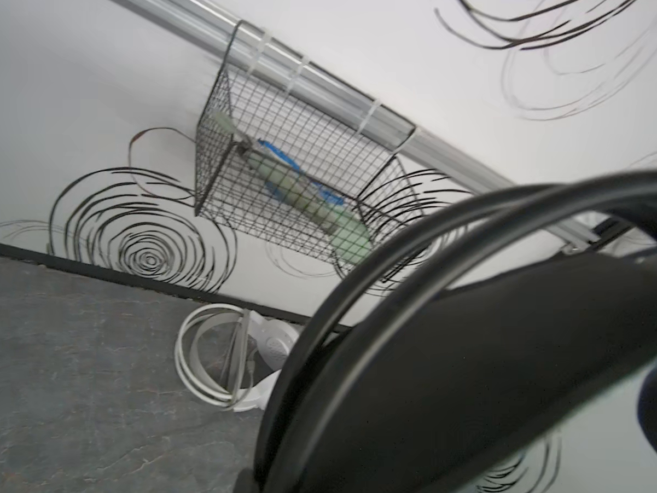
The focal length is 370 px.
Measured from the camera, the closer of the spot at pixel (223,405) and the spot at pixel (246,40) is the spot at pixel (246,40).
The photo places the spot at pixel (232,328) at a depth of 667 millimeters.
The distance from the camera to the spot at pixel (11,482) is 343 millimeters.
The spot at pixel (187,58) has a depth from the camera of 431 millimeters.
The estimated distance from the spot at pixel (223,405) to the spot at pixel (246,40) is 466 millimeters.
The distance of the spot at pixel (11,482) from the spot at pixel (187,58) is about 503 millimeters.
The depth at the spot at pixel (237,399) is 530 millimeters.
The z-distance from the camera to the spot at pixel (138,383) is 498 millimeters.
